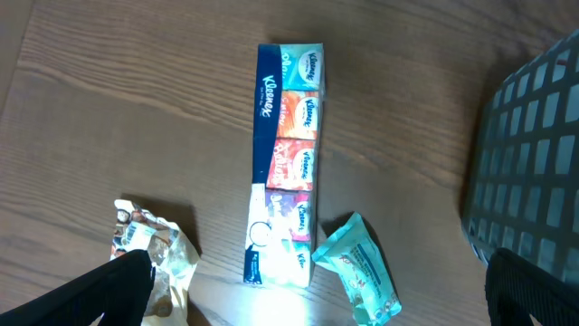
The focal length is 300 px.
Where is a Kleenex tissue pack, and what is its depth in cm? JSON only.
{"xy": [290, 62], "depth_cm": 32.0}
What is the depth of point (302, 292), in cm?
37.3
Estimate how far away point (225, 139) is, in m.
0.39
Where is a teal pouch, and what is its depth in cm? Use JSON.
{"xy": [348, 256], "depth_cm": 31.9}
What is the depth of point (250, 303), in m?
0.38
